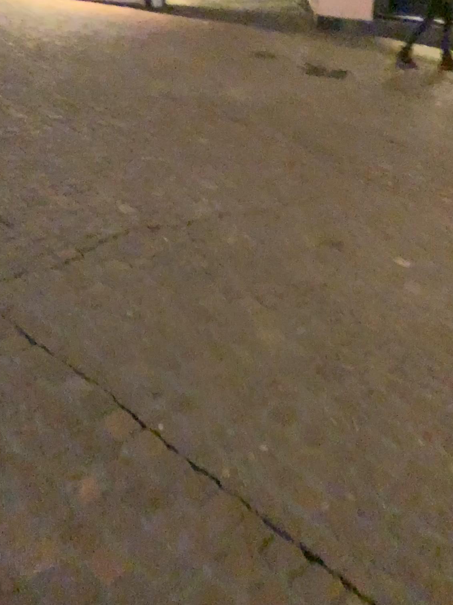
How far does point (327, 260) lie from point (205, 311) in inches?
32.1

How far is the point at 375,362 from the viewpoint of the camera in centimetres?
225

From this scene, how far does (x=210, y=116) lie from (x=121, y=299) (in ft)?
9.84

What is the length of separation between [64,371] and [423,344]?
1.32 m

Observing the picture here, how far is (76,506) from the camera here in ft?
5.08

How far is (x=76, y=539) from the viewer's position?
4.80 ft

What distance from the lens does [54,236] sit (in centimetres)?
285

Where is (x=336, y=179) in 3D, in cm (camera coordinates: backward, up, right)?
(-407, 78, 70)

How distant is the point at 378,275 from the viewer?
289 centimetres

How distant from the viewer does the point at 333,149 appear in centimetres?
470

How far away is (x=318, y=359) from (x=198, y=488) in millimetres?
766

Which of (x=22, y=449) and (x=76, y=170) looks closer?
(x=22, y=449)

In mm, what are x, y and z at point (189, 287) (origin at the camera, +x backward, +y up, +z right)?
(-2567, 60, -146)

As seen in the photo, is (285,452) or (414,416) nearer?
(285,452)

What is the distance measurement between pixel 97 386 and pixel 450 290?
1698 millimetres

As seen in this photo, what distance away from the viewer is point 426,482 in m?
1.75

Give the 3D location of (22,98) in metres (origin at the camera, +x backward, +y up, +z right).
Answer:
(-4.72, 1.47, -1.48)

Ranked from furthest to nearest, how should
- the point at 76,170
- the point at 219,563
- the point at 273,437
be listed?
the point at 76,170, the point at 273,437, the point at 219,563

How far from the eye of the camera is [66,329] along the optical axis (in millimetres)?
2192

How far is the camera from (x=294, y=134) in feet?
16.1

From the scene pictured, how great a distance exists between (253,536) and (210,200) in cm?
224

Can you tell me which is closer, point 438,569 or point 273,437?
point 438,569

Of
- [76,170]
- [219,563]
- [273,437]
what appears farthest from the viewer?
[76,170]
